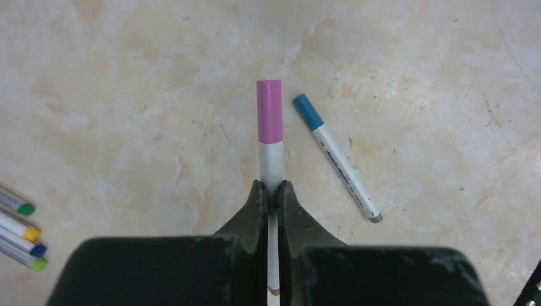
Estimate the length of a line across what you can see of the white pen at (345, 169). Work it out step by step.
True size ≈ 12.4 cm
Opposite edges: (298, 95), (378, 221)
Apparent size = √((378 − 298)² + (221 − 95)²) = 149 px
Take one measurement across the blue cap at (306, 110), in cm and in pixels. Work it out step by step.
True size ≈ 3.0 cm
Opposite edges: (297, 96), (317, 127)
Apparent size = √((317 − 297)² + (127 − 96)²) = 37 px
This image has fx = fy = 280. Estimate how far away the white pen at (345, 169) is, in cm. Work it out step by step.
Distance = focal length × true size ÷ apparent size = 280 × 12.4 ÷ 149 = 23.3 cm
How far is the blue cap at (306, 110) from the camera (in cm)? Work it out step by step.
Distance = focal length × true size ÷ apparent size = 280 × 3.0 ÷ 37 = 22.7 cm
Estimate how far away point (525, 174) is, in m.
0.226
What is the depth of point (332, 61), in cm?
23.0
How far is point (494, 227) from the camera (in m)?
0.229
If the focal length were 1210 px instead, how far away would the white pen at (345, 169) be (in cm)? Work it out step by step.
Distance = focal length × true size ÷ apparent size = 1210 × 12.4 ÷ 149 = 100.7 cm
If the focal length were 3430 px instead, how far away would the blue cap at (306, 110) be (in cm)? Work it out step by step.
Distance = focal length × true size ÷ apparent size = 3430 × 3.0 ÷ 37 = 278.1 cm
